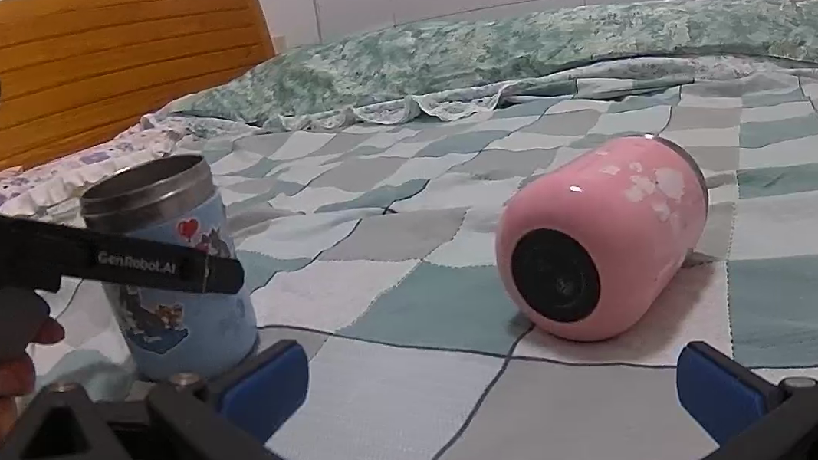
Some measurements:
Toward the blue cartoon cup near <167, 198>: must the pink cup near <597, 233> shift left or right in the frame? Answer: Left
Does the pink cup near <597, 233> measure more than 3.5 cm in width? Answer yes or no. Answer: Yes
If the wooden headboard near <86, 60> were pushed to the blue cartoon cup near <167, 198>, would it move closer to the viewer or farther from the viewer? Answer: Closer
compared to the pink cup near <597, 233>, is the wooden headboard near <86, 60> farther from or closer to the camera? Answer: Farther
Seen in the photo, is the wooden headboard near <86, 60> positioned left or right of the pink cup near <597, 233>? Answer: Left
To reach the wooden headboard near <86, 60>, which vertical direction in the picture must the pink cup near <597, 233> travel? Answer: Up
